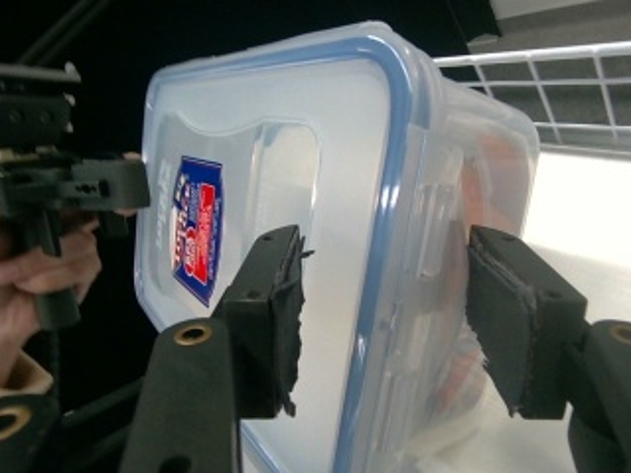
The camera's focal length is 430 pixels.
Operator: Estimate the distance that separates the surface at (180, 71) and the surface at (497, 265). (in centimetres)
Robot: 20.7 cm.
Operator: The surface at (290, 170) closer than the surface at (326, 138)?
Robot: No.
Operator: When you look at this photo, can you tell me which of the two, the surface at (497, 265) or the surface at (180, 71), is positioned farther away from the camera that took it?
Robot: The surface at (180, 71).
